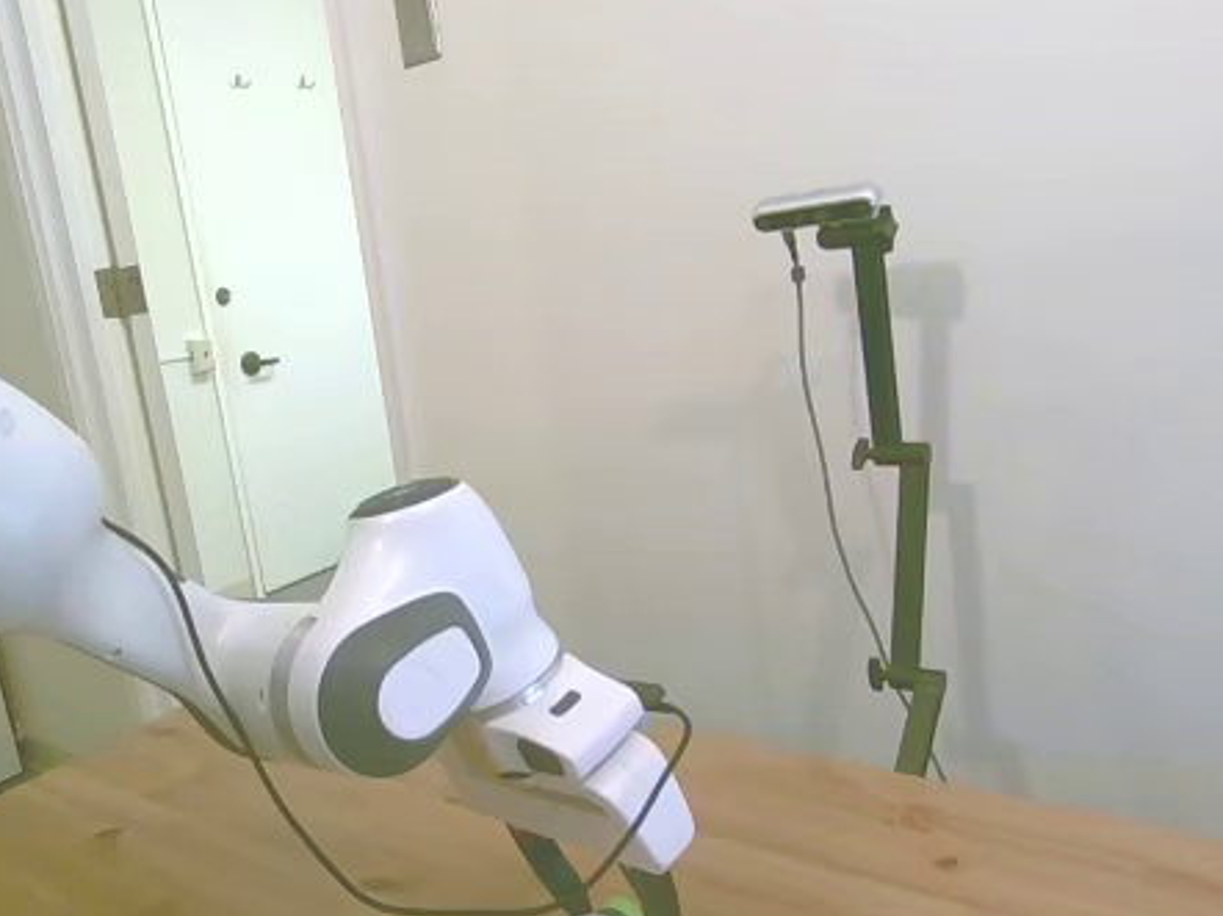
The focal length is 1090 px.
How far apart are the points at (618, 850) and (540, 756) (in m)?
0.08
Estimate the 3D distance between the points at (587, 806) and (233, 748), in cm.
21.6
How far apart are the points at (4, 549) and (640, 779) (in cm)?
36.1
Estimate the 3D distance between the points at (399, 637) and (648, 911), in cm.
25.9
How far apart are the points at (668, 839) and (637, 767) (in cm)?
4.5
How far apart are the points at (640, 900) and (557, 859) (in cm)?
9.1
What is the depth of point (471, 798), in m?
0.76
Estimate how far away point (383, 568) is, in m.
0.59
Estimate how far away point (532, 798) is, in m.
0.69
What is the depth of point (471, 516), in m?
0.62
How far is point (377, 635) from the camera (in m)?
0.57
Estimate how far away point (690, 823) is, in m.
0.63
